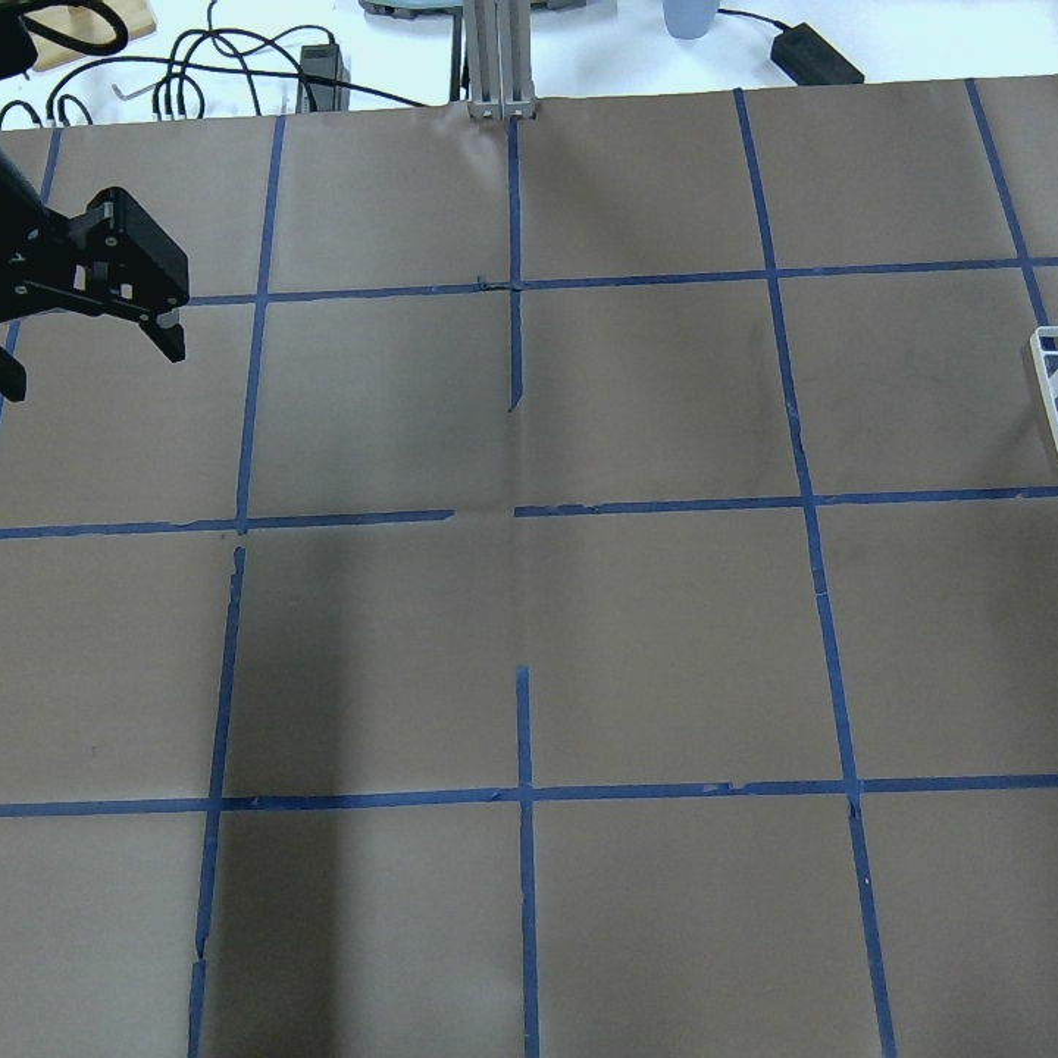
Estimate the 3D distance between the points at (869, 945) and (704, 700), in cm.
20.5
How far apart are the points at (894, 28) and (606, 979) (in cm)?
109.6
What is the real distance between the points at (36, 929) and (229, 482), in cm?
38.4
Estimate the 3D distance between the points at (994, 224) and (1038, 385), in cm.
18.8
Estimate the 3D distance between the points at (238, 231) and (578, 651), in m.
0.551
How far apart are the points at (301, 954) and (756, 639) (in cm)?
42.2
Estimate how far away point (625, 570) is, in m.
0.859
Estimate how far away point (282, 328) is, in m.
0.979
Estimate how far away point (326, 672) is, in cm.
83.4
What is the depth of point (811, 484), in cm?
87.8
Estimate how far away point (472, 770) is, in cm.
79.5
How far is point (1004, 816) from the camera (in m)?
0.763
